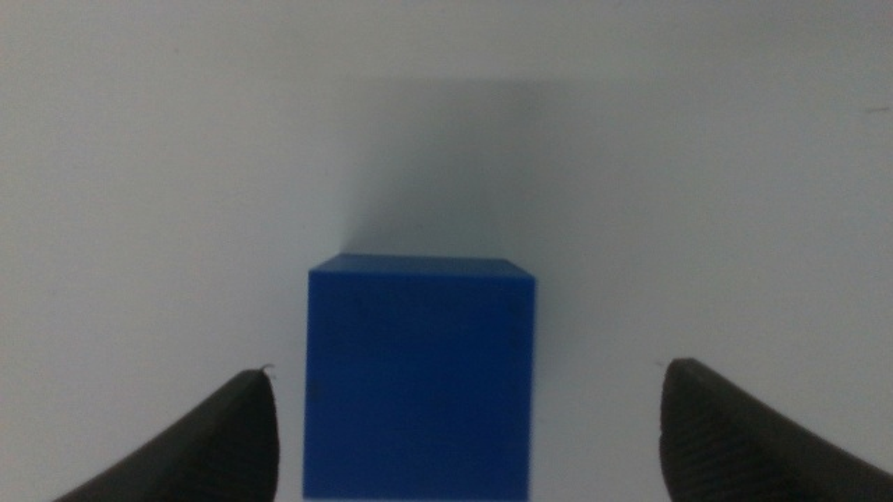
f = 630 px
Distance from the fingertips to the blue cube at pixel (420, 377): 30 mm.
